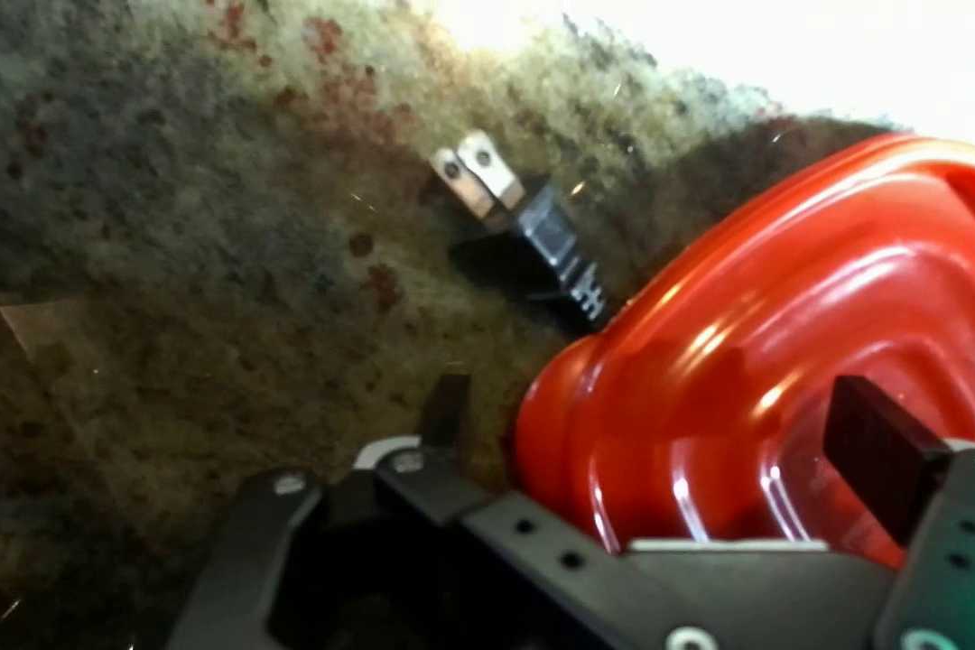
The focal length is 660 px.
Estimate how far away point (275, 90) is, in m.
0.148
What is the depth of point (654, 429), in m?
0.158
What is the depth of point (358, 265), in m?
0.154
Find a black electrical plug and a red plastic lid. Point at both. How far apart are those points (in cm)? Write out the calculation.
Black electrical plug: pixel (519, 251), depth ≈ 14.2 cm
Red plastic lid: pixel (896, 272), depth ≈ 17.0 cm
Difference across the image ≈ 9.7 cm
Depth difference = 17.0 − 14.2 = 2.8 cm
Distance = √(difference across the image² + depth difference²) = √(9.7² + 2.8²) = 10.1 cm
